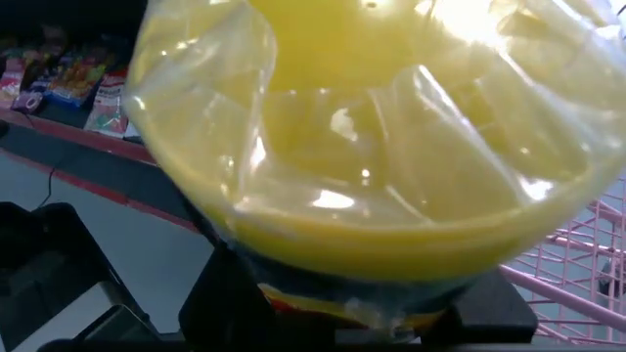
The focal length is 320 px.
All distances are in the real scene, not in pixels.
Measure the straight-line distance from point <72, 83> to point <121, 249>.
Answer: about 59 centimetres
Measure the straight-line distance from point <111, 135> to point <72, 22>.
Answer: about 47 centimetres
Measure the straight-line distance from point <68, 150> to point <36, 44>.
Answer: about 48 centimetres
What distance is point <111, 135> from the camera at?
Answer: about 72 centimetres
